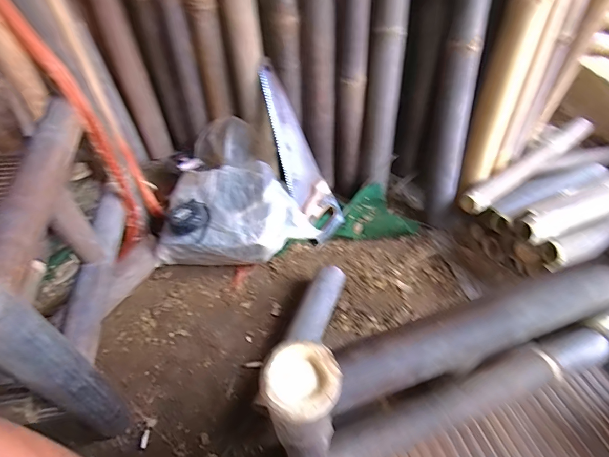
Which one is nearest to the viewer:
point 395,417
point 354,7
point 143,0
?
point 395,417

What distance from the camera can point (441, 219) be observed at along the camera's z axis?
103.5 cm

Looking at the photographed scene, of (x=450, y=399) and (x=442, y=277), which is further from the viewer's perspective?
(x=442, y=277)

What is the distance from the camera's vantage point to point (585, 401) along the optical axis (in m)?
0.467

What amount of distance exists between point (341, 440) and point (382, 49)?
2.760 feet

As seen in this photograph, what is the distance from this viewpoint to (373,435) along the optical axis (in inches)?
17.43

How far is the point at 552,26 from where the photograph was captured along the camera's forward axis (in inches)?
32.99

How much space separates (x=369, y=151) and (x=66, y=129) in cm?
72.0

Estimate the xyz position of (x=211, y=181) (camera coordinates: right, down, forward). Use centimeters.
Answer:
(-24.4, -12.5, 97.8)

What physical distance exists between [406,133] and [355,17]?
382 mm

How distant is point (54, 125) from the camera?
58.6 cm

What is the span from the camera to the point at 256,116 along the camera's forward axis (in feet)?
3.414

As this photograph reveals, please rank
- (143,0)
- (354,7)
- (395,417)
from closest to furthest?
(395,417) → (354,7) → (143,0)

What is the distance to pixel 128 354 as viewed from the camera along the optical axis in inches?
32.15

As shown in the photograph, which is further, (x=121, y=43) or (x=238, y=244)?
(x=121, y=43)

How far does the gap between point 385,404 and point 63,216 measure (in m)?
0.559

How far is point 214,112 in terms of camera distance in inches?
43.19

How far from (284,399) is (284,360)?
3.5cm

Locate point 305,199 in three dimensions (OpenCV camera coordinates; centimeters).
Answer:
(0.2, -7.9, 100.9)

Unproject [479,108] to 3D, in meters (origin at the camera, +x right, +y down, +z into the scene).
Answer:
(0.446, -0.305, 0.934)

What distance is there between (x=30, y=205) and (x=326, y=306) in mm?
582

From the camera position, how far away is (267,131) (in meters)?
1.057

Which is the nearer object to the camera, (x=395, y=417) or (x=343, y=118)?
(x=395, y=417)
